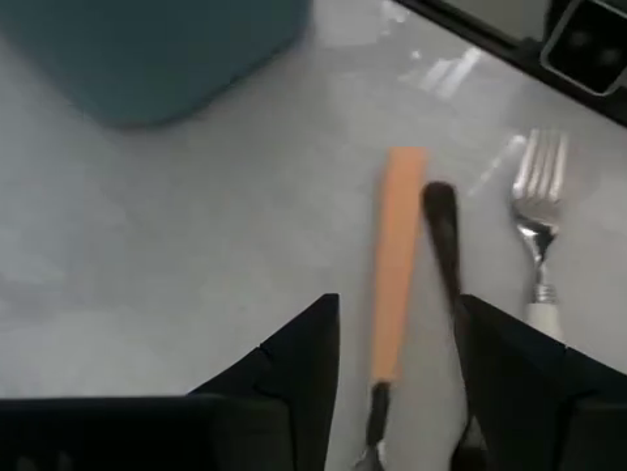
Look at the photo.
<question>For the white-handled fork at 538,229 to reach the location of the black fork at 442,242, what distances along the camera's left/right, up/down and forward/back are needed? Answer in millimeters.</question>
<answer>58 mm to the left, 8 mm down and 7 mm back.</answer>
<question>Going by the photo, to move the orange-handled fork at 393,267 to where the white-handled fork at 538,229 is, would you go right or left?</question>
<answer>Right.</answer>
